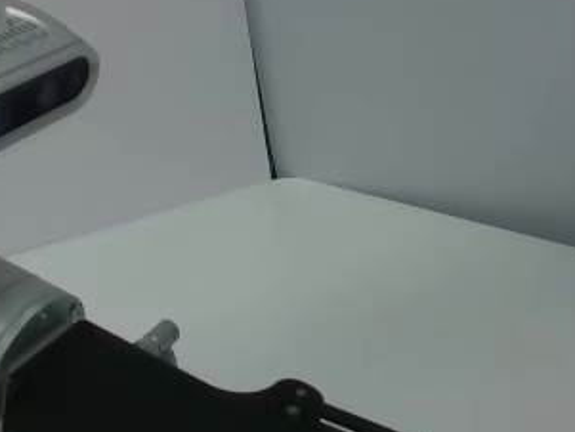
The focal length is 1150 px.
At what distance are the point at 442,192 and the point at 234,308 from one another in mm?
204

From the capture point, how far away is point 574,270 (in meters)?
0.676

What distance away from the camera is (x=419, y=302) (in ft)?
2.162

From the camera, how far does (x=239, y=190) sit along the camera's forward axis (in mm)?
960

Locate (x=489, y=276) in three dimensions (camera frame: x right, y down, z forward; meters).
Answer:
(0.119, 0.036, 0.684)

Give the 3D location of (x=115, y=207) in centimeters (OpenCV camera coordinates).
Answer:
(-13.5, -0.7, 90.8)

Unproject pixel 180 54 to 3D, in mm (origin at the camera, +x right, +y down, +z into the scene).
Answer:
(-84, -127, 912)

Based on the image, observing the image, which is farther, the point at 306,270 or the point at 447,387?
the point at 306,270

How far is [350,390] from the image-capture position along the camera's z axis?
0.560 metres

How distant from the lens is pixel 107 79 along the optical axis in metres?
0.884

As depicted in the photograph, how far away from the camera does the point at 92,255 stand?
84.4 centimetres

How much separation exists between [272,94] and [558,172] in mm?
298

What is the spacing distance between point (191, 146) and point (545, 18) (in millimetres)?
335

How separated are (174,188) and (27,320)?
0.571 meters

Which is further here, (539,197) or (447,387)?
(539,197)

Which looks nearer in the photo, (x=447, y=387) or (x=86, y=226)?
(x=447, y=387)

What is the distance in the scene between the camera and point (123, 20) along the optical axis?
2.893 ft

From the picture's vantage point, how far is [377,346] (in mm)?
607

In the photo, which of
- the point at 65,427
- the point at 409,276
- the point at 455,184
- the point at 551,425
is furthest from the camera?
the point at 455,184

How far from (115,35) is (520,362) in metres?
0.450

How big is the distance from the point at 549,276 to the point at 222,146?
35.6cm

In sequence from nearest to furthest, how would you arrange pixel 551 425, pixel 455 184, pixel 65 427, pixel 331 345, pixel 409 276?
pixel 65 427 → pixel 551 425 → pixel 331 345 → pixel 409 276 → pixel 455 184

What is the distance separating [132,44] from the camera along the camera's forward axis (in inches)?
35.01
